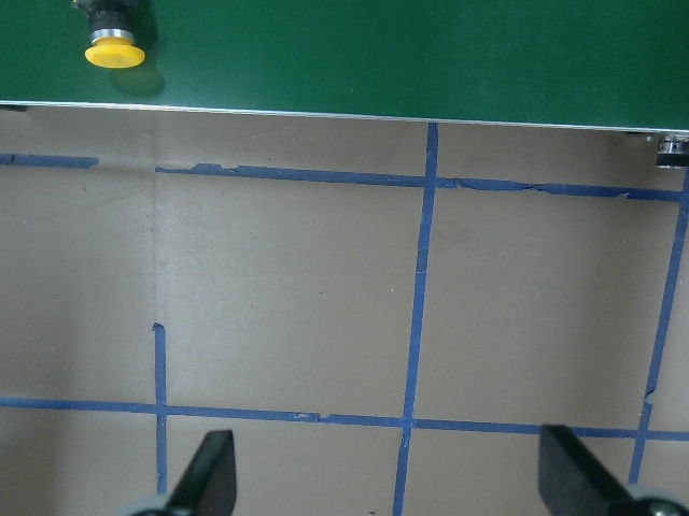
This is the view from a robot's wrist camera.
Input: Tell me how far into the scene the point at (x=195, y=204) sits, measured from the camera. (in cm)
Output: 45.9 cm
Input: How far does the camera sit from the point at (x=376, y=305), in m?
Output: 0.477 m
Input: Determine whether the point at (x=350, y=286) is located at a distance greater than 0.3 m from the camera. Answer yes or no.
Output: Yes
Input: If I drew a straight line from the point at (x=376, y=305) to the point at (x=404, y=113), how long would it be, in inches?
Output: 7.3 in
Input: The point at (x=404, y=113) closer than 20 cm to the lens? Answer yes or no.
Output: No
